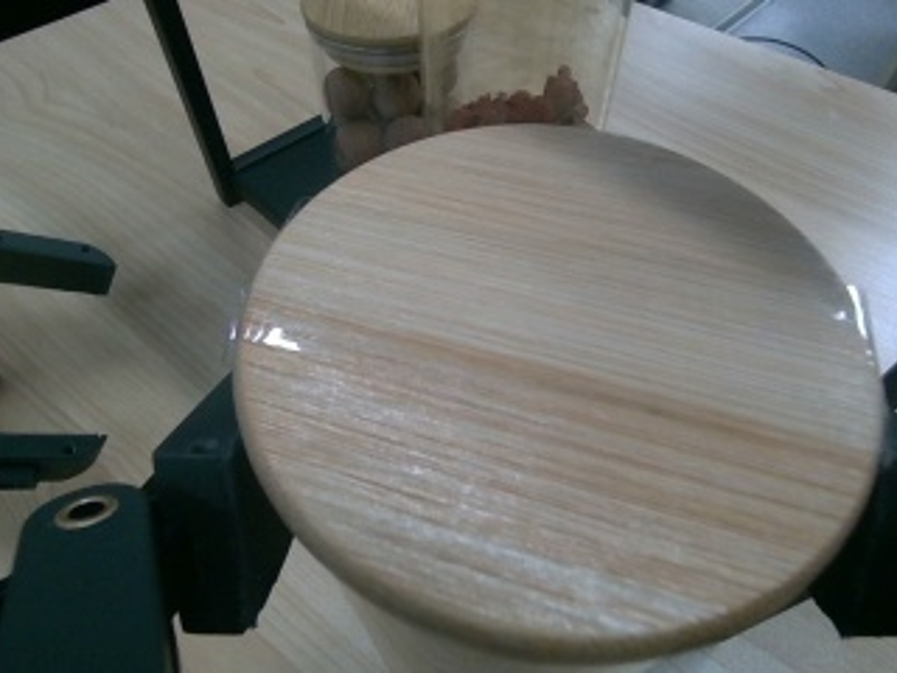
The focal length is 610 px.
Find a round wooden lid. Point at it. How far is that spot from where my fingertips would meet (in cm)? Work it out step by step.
Where the fingertips would meet: pixel (518, 372), depth ~ 11.2 cm
Round wooden lid: pixel (559, 399), depth ~ 6.7 cm
Forward = object depth - fingertip depth = 6.7 - 11.2 = -4.5 cm
Right of the fingertips ~ 0.1 cm
Down from the fingertips ~ 0.0 cm
Total distance = sqrt(forward**2 + right**2 + down**2) = sqrt((-4.5)**2 + 0.1**2 + 0.0**2) = 4.5 cm
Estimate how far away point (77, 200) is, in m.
0.301
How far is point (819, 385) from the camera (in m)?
0.068
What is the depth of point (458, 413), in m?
0.066
